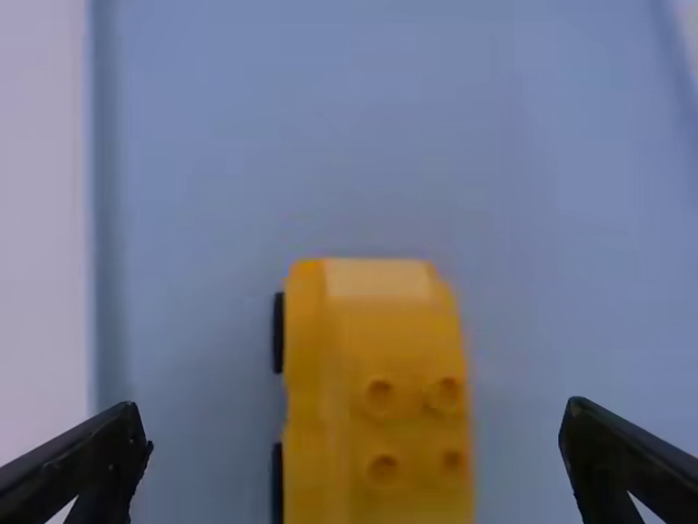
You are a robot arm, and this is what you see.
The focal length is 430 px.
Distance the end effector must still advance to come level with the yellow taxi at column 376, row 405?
The remaining forward travel before the fingers are even with the yellow taxi at column 376, row 405 is 1.7 centimeters.

